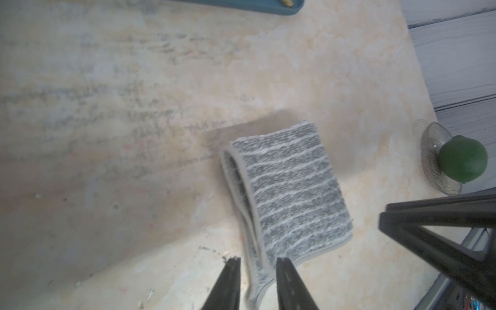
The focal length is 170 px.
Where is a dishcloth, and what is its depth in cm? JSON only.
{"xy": [295, 220], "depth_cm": 16.3}
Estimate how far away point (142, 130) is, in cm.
15.1
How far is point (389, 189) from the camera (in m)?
0.292
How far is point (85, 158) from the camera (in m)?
0.132
